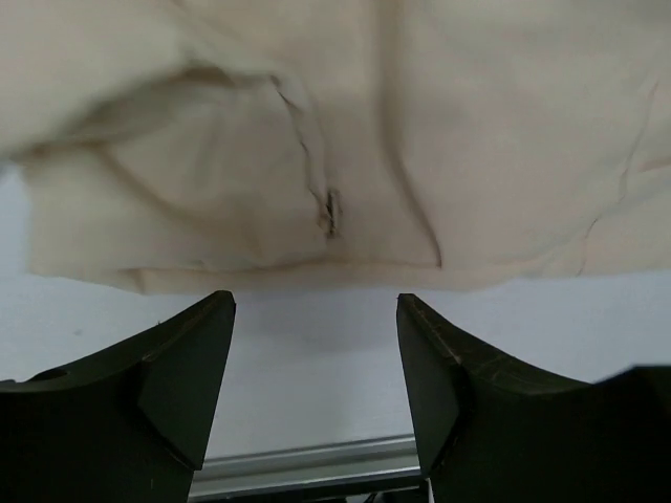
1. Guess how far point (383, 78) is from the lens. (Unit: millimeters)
I'd say 178 millimeters.
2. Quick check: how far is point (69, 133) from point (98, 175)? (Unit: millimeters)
Just about 24 millimeters.
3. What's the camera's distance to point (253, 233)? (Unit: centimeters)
Point (253, 233) sits about 21.3 centimeters away.
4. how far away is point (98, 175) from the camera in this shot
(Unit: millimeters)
196 millimeters, roughly.
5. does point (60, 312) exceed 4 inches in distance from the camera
Yes
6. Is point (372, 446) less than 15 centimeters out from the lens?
No
